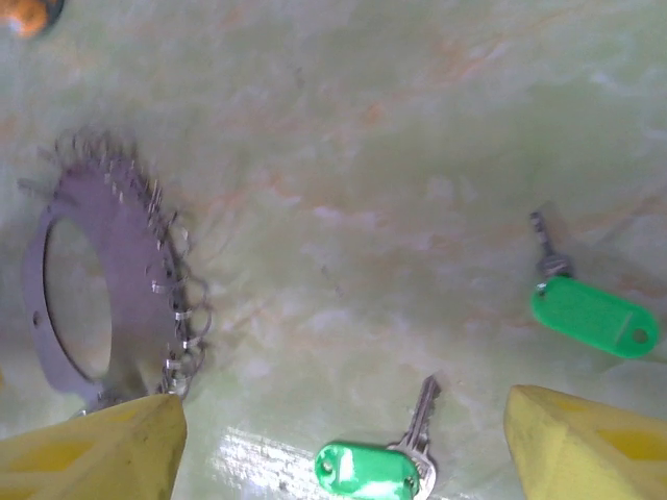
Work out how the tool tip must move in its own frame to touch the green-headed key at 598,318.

Right by 4.2 in, down by 0.9 in, forward by 2.8 in.

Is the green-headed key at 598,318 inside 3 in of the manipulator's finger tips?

No.

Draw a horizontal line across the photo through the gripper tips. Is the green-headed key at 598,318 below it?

No.

